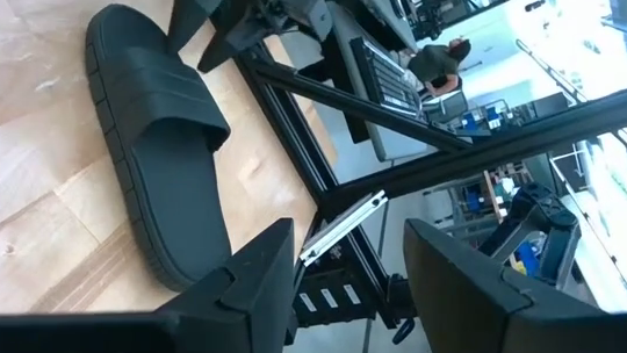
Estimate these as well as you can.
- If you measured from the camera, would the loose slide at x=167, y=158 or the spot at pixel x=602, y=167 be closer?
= loose slide at x=167, y=158
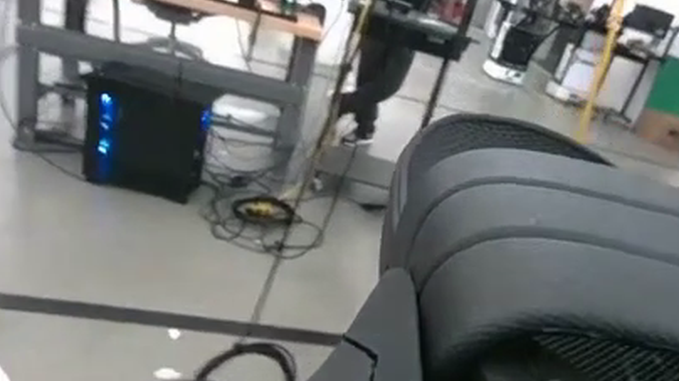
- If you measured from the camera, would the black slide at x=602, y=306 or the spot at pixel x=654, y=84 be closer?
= black slide at x=602, y=306
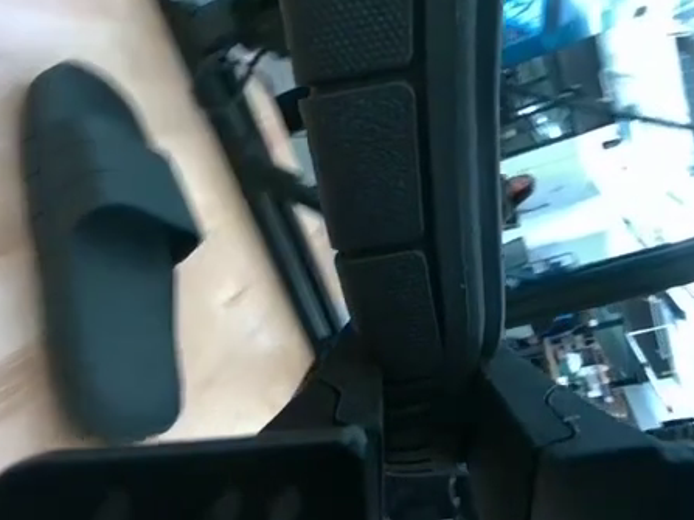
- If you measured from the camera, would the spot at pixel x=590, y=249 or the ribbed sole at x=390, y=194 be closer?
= ribbed sole at x=390, y=194
